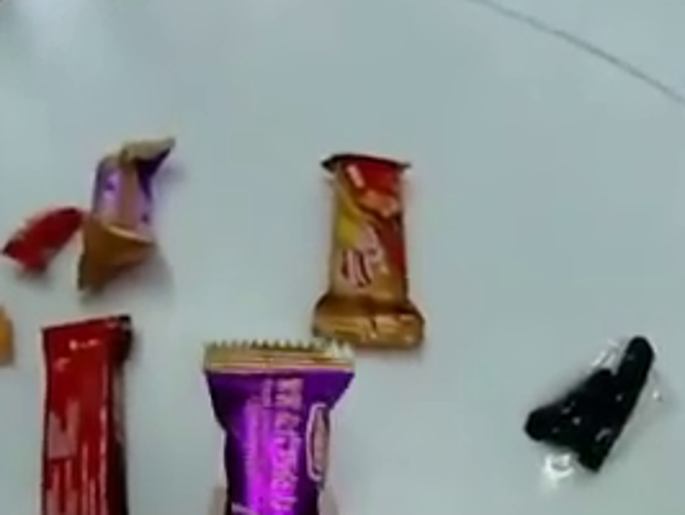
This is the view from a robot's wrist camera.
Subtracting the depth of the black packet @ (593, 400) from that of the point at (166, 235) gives 67 mm.
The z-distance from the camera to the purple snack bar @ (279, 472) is 118 mm.
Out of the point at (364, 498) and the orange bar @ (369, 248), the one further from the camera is the orange bar @ (369, 248).
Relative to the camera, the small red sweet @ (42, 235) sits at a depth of 218 mm.
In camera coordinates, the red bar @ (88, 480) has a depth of 146 mm.
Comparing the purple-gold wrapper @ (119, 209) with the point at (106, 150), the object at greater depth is the point at (106, 150).
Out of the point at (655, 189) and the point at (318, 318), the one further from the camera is the point at (655, 189).
